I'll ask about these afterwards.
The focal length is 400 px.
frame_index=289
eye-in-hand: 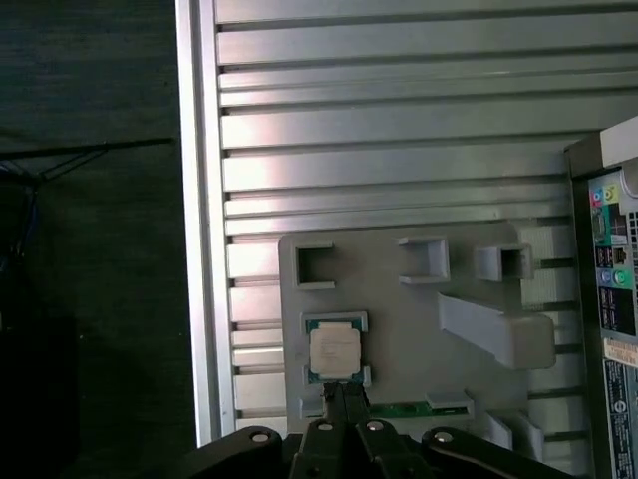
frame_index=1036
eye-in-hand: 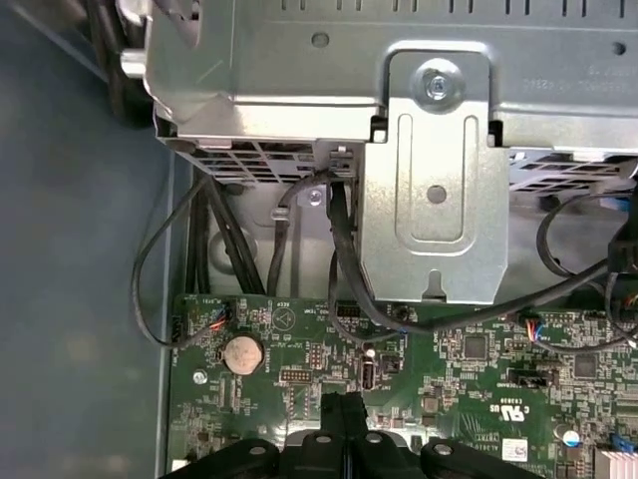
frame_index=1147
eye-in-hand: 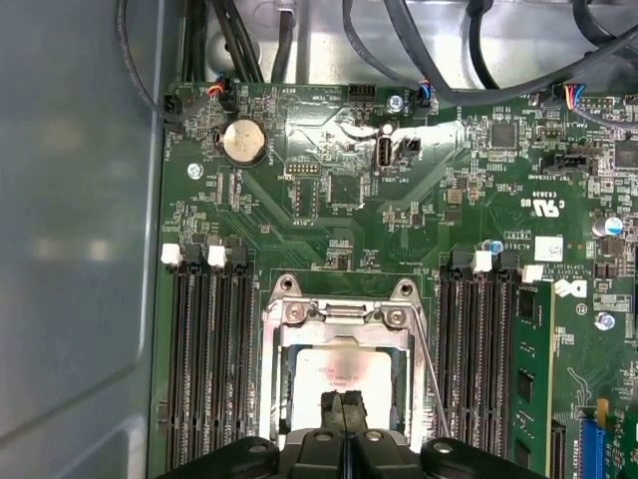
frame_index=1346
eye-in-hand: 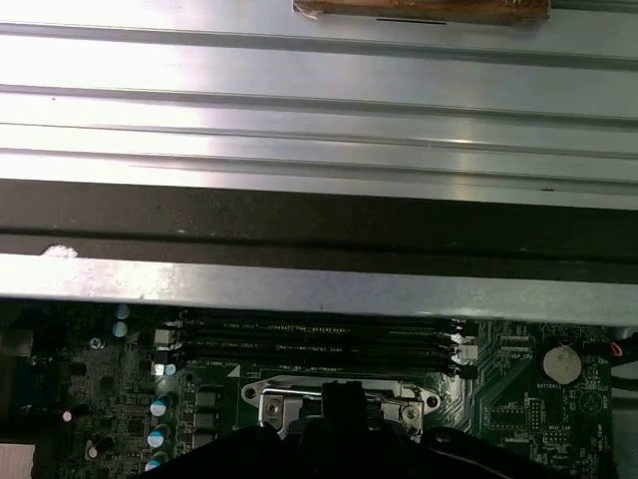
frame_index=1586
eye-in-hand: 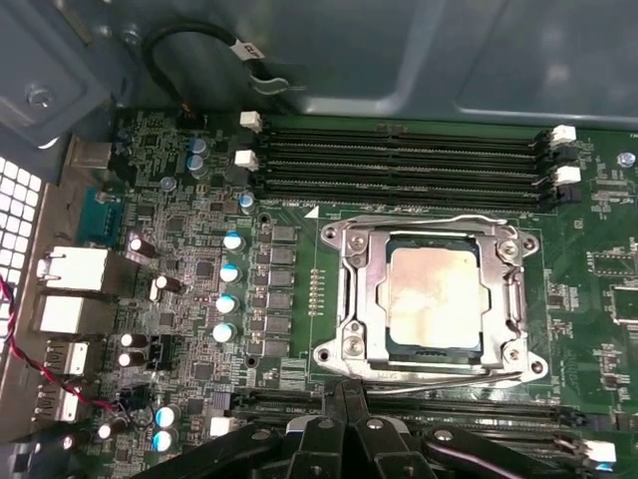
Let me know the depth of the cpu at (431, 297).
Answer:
Approx. 17.3 centimetres.
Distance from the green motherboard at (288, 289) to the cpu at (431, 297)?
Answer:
Approx. 6.4 centimetres.
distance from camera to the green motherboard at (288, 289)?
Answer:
Approx. 18.2 centimetres.
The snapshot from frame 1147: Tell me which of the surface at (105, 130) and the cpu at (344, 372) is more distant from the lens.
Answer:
The cpu at (344, 372).
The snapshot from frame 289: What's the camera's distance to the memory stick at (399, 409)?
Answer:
Approx. 34.2 centimetres.
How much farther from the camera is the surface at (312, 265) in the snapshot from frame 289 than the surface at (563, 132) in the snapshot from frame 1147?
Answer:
17.2 centimetres.
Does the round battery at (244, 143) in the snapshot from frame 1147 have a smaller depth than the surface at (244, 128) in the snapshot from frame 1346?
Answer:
Yes.
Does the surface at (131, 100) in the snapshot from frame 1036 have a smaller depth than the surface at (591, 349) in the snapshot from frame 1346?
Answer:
Yes.
